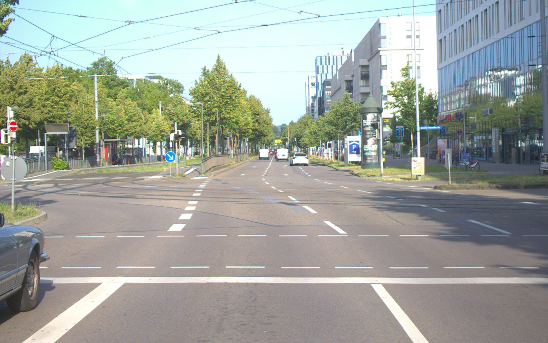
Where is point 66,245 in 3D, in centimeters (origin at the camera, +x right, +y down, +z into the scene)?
(-336, 125, 1600)

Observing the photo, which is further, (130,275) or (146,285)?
(130,275)

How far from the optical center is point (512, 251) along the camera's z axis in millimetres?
14859

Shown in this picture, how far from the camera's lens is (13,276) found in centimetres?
798

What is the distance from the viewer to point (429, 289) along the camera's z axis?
10.9 m

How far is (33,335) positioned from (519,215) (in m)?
15.4

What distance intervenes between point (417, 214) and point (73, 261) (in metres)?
10.5

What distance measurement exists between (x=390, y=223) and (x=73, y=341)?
12538 millimetres

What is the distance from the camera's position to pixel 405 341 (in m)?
7.91

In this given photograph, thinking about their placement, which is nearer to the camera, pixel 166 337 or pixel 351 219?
pixel 166 337

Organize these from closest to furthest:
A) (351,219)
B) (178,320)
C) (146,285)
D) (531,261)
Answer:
(178,320)
(146,285)
(531,261)
(351,219)

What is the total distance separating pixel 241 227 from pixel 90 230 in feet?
9.46

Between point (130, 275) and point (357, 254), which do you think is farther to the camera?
point (357, 254)

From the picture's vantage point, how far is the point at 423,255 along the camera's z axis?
14.2 m

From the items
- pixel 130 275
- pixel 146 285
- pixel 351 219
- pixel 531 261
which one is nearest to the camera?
pixel 146 285

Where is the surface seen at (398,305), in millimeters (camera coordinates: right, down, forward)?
(1262, 1360, 9741)

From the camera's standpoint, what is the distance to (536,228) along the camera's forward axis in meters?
18.6

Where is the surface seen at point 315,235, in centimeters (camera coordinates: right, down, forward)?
(77, 119, 1723)

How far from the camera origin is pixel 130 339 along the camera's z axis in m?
7.94

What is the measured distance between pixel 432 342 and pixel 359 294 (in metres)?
2.58

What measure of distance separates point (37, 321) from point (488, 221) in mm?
12994

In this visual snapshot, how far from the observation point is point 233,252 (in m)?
14.7

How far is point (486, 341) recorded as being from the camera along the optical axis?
794 centimetres
